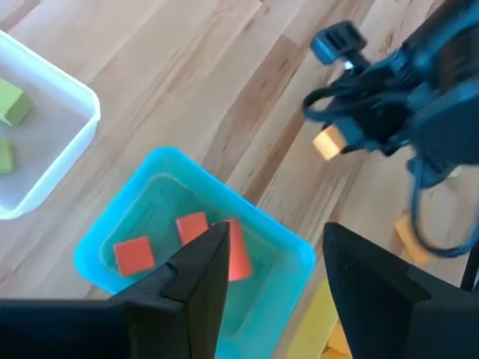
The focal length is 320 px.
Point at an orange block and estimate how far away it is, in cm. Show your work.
Pixel: (134, 253)
Edges: (117, 260), (151, 252)
Size in pixels = √((151 - 117)² + (260 - 252)²) = 35 px
Actual size ≈ 3.0 cm
Distance = focal length · actual size / size in pixels = 320 · 3.0 / 35 = 27.4 cm
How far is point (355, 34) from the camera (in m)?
0.319
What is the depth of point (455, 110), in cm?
18.4
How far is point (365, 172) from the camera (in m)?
0.437
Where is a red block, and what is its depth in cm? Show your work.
Pixel: (240, 267)
Edges: (239, 220), (241, 279)
Size in pixels = √((241 - 239)² + (279 - 220)²) = 59 px
Actual size ≈ 6.0 cm
Distance = focal length · actual size / size in pixels = 320 · 6.0 / 59 = 32.5 cm
